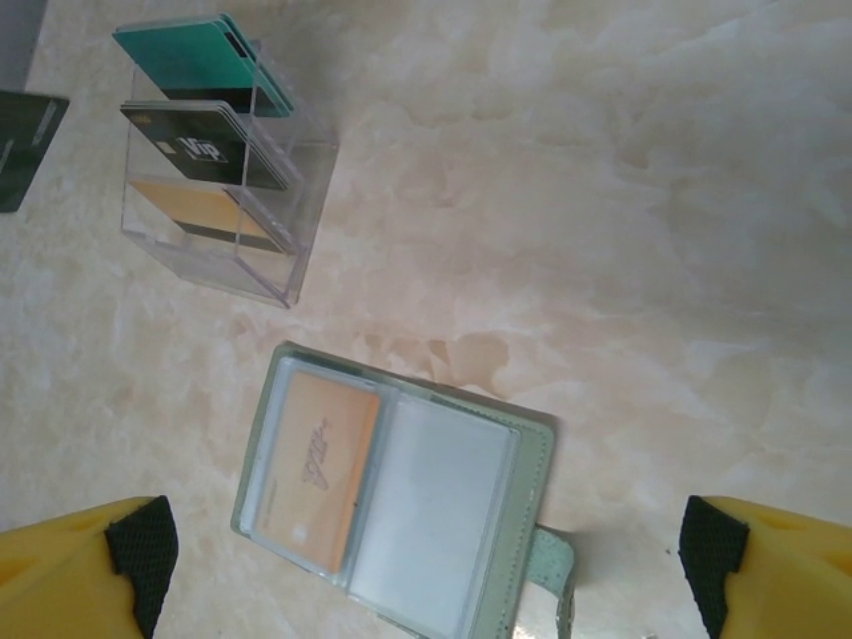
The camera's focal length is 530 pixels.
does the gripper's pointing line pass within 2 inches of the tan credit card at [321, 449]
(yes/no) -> No.
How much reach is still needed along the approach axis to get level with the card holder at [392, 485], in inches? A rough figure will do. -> 4 inches.
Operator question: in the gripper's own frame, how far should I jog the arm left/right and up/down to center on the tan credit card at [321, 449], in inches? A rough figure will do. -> 2 inches left / 4 inches down.
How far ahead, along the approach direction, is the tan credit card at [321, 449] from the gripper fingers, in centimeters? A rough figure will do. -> 14 centimeters.
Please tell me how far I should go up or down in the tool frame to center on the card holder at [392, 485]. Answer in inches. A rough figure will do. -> 4 inches down.
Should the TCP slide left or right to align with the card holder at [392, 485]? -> Left.
